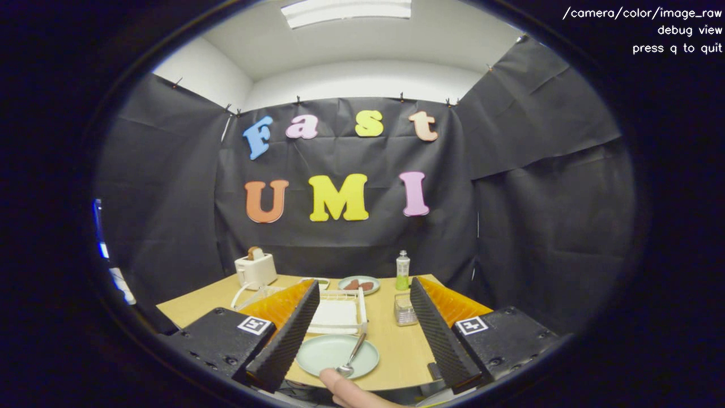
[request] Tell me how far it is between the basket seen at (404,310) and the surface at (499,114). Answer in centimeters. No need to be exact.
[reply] The real-world distance between the basket seen at (404,310) and the surface at (499,114) is approximately 117 centimetres.
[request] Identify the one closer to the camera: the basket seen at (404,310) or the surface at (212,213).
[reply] Measured from the camera, the closer of the basket seen at (404,310) and the surface at (212,213) is the basket seen at (404,310).
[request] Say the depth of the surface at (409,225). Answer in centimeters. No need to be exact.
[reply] From the lens, the surface at (409,225) is about 107 centimetres away.
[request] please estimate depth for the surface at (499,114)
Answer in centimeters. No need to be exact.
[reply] In this image, the depth of the surface at (499,114) is roughly 67 centimetres.
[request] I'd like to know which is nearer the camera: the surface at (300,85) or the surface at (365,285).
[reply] Measured from the camera, the closer of the surface at (300,85) and the surface at (365,285) is the surface at (365,285).
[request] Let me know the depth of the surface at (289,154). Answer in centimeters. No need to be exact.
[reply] Seen from the camera, the surface at (289,154) lies at a depth of 105 centimetres.
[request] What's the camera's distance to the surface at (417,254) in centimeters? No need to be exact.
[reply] In camera coordinates, the surface at (417,254) has a depth of 105 centimetres.
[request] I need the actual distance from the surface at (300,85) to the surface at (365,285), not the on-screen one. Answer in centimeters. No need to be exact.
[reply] Measured in 3D, the distance from the surface at (300,85) to the surface at (365,285) is 178 centimetres.
